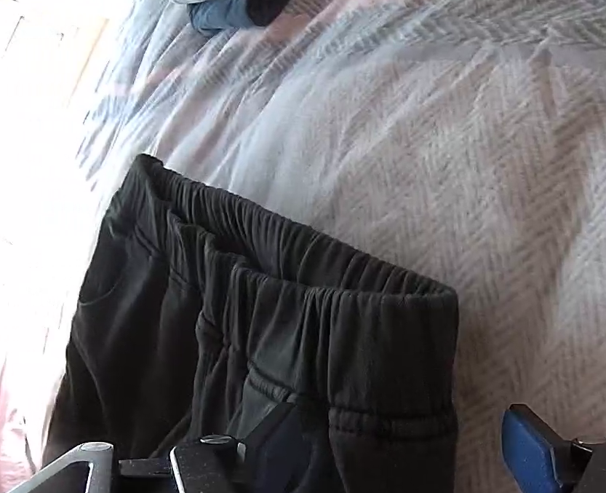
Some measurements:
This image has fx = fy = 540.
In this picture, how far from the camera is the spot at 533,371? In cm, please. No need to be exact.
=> 16 centimeters
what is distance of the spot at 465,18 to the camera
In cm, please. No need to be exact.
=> 24 centimeters
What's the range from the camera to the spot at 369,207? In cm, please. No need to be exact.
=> 24 centimeters
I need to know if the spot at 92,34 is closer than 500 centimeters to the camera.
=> yes
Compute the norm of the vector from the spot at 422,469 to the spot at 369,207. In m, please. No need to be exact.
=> 0.13 meters
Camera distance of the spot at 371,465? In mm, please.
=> 140 millimeters
